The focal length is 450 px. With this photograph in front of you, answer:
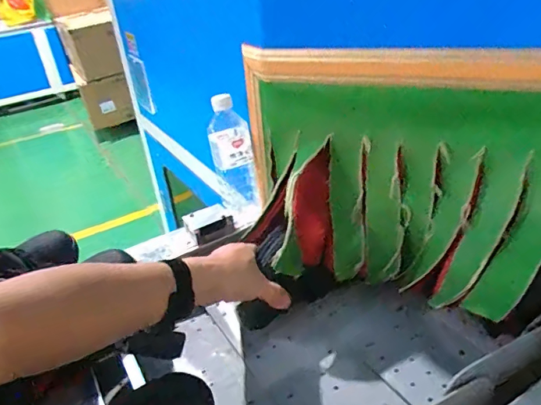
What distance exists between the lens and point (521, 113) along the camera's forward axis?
53.7 cm

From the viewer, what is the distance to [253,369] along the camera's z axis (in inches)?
23.31

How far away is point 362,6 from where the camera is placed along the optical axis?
80.3cm

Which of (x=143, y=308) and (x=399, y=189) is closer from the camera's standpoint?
(x=143, y=308)

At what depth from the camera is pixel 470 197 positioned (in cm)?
57.8

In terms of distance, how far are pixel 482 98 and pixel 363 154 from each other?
164 mm

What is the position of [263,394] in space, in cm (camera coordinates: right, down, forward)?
(-0.9, 23.6, 55.4)

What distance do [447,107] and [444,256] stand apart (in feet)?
0.633

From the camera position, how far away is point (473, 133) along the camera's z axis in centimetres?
56.9

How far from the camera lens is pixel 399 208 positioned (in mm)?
654

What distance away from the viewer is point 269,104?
690 millimetres

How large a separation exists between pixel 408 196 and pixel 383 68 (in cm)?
18.1

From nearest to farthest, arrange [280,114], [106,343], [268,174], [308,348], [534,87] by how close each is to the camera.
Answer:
[106,343] → [534,87] → [308,348] → [280,114] → [268,174]

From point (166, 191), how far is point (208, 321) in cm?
86.8

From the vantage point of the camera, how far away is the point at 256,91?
0.697 m

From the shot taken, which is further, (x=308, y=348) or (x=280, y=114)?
(x=280, y=114)

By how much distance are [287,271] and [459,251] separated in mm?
221

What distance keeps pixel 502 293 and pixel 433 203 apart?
0.152 metres

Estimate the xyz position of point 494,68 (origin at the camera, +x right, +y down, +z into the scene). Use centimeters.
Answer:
(26.5, -15.9, 53.9)

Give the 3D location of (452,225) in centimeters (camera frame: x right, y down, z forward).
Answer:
(23.9, 3.0, 59.5)

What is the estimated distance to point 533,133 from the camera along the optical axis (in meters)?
0.533

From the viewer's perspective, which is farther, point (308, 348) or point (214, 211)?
point (214, 211)

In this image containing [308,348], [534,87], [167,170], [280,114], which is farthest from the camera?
[167,170]
